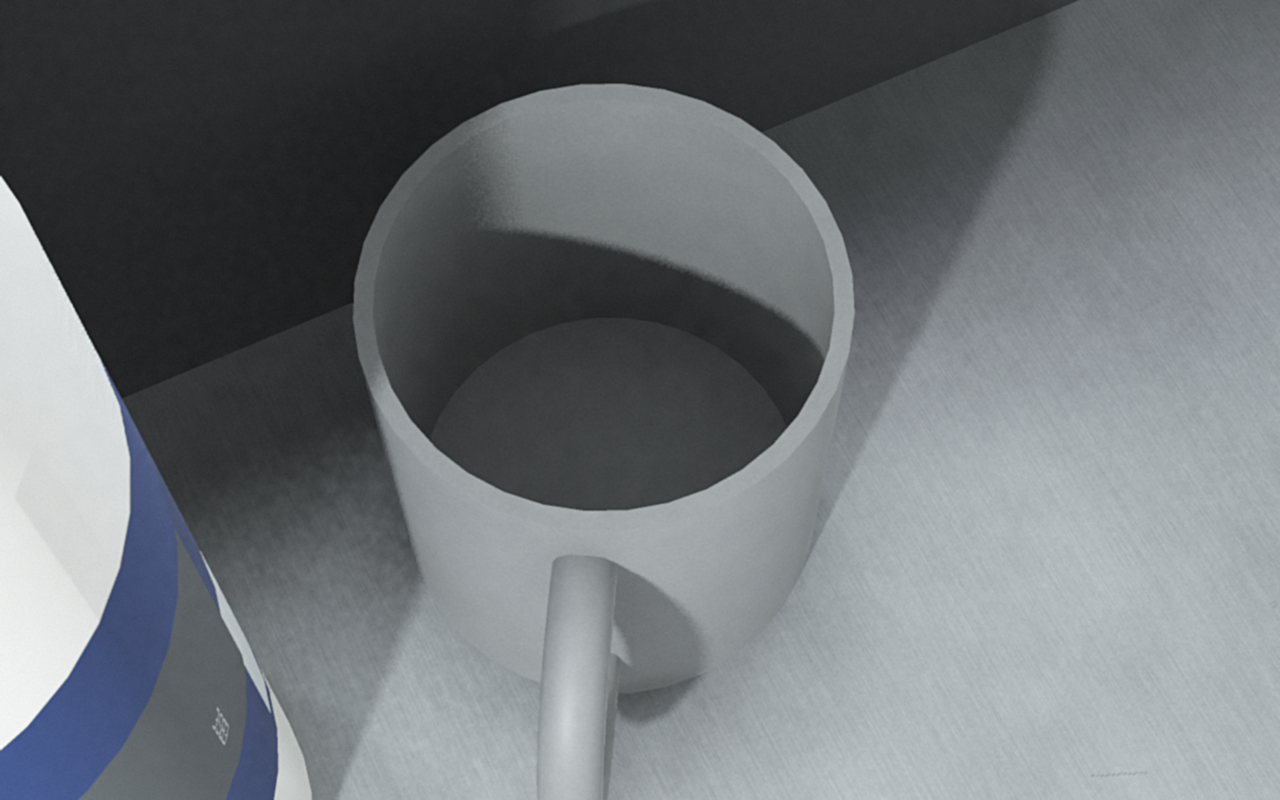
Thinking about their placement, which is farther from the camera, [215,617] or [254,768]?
[254,768]

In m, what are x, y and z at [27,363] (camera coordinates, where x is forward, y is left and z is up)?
(0.209, 0.058, 0.003)

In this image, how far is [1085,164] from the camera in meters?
0.44

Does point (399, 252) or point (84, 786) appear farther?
point (399, 252)

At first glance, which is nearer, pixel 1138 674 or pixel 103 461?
pixel 103 461

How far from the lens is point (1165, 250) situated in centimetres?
42.8

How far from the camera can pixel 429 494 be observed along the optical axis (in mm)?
333

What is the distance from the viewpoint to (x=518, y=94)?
0.39 metres

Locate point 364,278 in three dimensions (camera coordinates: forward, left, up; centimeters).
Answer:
(33.5, 4.2, 1.9)

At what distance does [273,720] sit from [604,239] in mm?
104

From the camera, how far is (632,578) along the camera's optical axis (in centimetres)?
33.7

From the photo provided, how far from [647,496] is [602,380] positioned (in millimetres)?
25

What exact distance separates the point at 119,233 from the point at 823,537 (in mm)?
137

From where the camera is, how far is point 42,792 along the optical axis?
0.25 meters

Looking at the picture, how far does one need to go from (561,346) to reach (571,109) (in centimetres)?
7.5

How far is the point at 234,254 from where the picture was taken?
38.9 cm

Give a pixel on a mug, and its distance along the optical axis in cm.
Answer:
(605, 382), 41.2 cm

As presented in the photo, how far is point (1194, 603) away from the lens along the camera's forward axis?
39.8 cm
